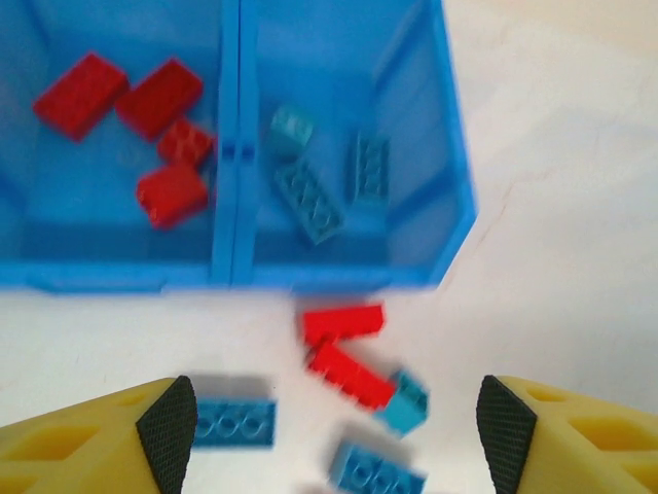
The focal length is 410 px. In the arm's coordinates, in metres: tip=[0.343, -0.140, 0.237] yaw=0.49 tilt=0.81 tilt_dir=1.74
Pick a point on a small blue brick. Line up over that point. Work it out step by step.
Small blue brick: at (229, 422)
Where the gripper would land: (240, 383)
Error right in the picture ~ -0.007 m
Error up in the picture ~ -0.024 m
Picture right, in the arm's axes = (cos(yaw), sin(yaw)) = (cos(0.49), sin(0.49)) = (0.882, 0.471)
Picture up, in the arm's axes = (-sin(yaw), cos(yaw)) = (-0.471, 0.882)
Move = error right * picture right + error up * picture up = -0.007 * (0.882, 0.471) + (-0.024) * (-0.471, 0.882) = (0.005, -0.024) m
Target = tip + move = (0.343, -0.140) + (0.005, -0.024) = (0.348, -0.164) m
Length of the move = sqrt(0.005**2 + (-0.024)**2) = 0.025 m
Already lined up (within 0.02 m)? 0.025 >= 0.02, so no
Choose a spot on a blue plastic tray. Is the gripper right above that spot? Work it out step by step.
Blue plastic tray: at (364, 64)
Where the gripper would land: (240, 383)
Error right in the picture ~ 0.098 m
Error up in the picture ~ 0.291 m
Picture right, in the arm's axes = (cos(yaw), sin(yaw)) = (cos(0.49), sin(0.49)) = (0.882, 0.471)
Picture up, in the arm's axes = (-sin(yaw), cos(yaw)) = (-0.471, 0.882)
Move = error right * picture right + error up * picture up = 0.098 * (0.882, 0.471) + 0.291 * (-0.471, 0.882) = (-0.051, 0.303) m
Target = tip + move = (0.343, -0.140) + (-0.051, 0.303) = (0.292, 0.163) m
Length of the move = sqrt((-0.051)**2 + 0.303**2) = 0.307 m
Lined up (within 0.02 m)? 0.307 >= 0.02, so no
